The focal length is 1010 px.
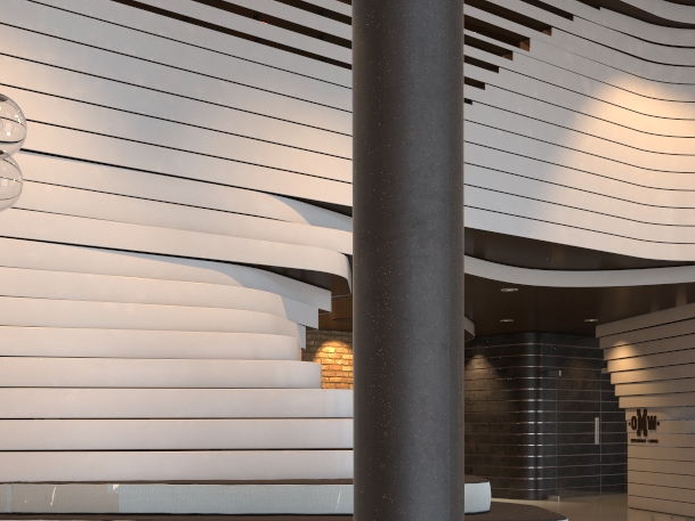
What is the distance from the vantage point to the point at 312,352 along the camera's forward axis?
1378 cm

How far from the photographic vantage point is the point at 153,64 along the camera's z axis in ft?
22.6

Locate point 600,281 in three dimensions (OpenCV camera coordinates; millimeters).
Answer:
(2731, 231, 11016)

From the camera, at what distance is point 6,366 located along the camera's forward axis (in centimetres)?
569

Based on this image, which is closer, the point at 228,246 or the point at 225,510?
the point at 225,510

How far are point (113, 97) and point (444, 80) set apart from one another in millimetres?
3745

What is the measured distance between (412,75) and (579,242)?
21.6 ft

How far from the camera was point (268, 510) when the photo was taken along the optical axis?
5.23 metres

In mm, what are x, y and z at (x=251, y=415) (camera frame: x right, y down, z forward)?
(-561, 901, 5826)

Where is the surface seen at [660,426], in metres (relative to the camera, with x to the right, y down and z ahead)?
(4.27, 2.26, 13.62)

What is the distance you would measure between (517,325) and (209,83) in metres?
9.07

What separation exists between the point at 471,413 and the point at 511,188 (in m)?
8.35

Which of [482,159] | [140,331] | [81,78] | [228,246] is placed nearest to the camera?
[140,331]

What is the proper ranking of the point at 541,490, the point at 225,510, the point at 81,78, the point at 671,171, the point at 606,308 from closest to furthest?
the point at 225,510, the point at 81,78, the point at 671,171, the point at 606,308, the point at 541,490

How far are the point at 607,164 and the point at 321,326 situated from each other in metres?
4.76

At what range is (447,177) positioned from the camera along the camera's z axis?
336 cm

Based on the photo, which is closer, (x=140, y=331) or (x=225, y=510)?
(x=225, y=510)

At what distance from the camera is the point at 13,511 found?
534 cm

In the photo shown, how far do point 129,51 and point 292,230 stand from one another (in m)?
1.64

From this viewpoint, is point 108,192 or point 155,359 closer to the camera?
point 155,359

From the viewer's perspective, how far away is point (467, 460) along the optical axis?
16.7 meters

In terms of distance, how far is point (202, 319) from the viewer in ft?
21.1

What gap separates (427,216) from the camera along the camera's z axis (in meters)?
3.31
